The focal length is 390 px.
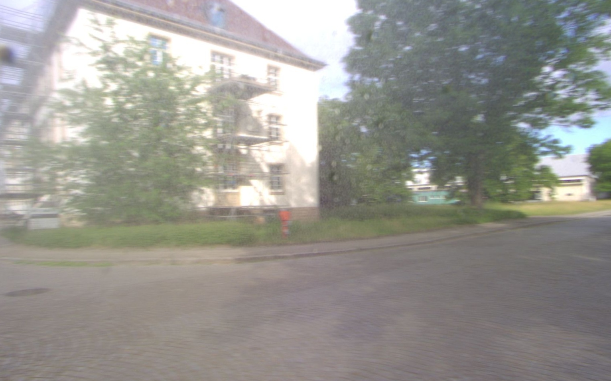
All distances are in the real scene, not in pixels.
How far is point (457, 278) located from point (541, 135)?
87.6 ft

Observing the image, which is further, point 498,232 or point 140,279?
point 498,232

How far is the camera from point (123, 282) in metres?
7.84

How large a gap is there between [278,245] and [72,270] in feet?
20.4

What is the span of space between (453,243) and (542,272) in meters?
5.63

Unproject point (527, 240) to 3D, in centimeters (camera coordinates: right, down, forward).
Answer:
(752, 163, 1326)

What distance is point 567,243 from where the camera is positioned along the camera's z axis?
12.6 metres

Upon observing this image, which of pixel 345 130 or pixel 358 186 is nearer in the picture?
pixel 345 130

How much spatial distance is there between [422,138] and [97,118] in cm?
1437

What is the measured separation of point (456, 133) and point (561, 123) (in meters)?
11.4

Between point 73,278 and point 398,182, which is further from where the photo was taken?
point 398,182

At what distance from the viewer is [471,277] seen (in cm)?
730

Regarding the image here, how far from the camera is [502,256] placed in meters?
9.91

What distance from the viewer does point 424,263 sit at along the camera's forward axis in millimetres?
8965

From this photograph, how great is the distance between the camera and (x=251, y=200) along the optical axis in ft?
89.5

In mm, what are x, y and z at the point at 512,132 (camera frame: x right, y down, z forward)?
(13418, -3590, 25784)

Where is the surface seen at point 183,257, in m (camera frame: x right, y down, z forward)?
(-3.56, 1.89, 11.29)

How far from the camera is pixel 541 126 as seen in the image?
27.5m

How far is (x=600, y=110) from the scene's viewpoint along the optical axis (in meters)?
22.2

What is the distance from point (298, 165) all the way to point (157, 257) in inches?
777

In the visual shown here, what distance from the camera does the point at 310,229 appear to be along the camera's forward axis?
1537cm

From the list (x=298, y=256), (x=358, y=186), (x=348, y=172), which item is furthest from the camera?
(x=358, y=186)

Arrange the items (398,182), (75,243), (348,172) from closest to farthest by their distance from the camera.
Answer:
(75,243)
(348,172)
(398,182)
